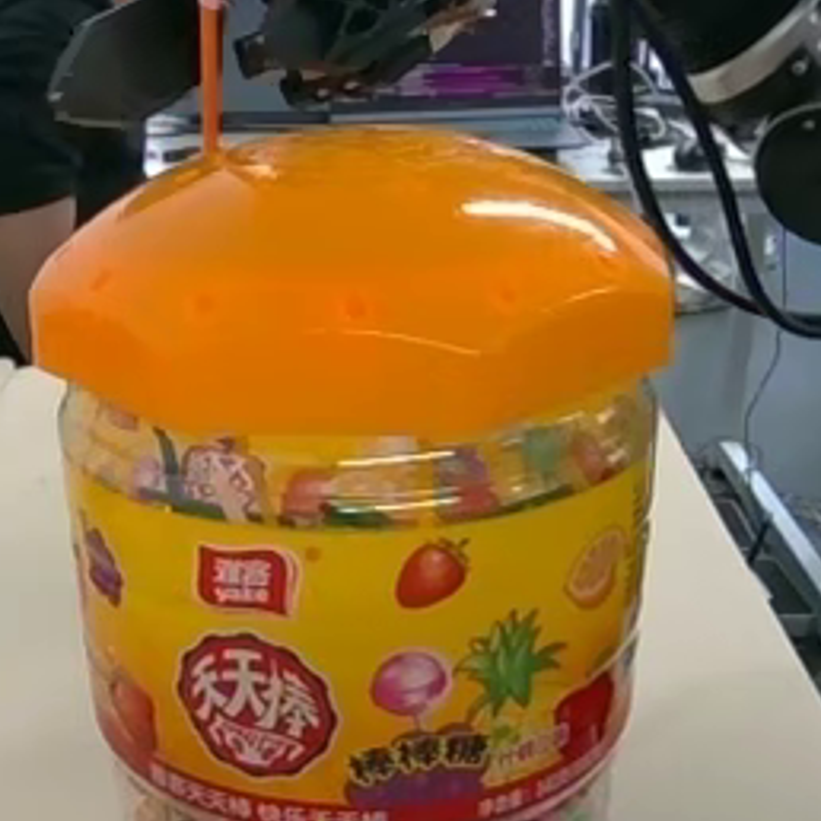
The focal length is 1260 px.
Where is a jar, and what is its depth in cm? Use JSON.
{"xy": [357, 357], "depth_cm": 20.1}
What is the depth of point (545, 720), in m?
0.242
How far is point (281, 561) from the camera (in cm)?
21.8
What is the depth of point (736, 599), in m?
0.435
